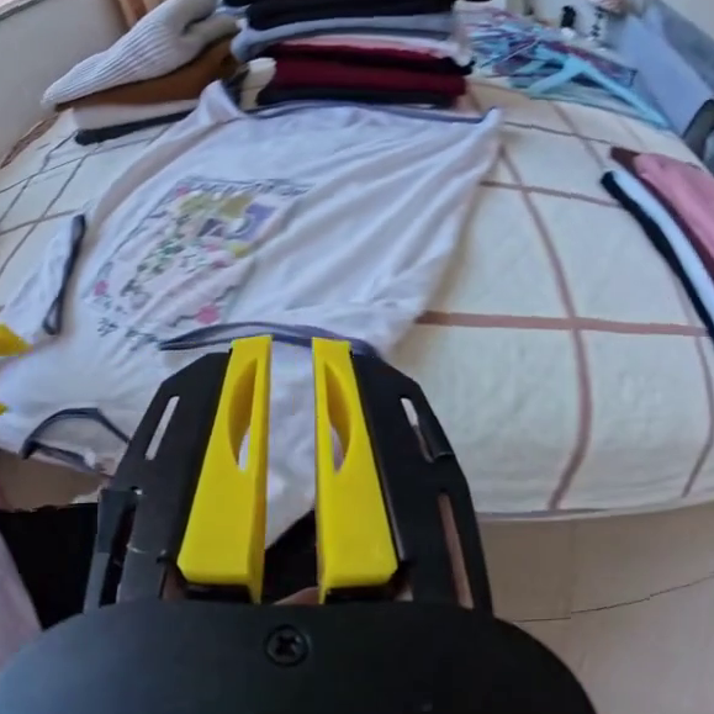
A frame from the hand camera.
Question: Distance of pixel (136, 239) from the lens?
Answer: About 34.0 cm

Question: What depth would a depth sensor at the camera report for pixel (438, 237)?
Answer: About 32.3 cm

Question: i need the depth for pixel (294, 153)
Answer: About 40.2 cm

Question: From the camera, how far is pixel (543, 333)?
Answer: About 28.4 cm

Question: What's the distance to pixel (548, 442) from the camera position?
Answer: About 25.7 cm

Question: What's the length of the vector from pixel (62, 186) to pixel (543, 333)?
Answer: About 77.9 cm

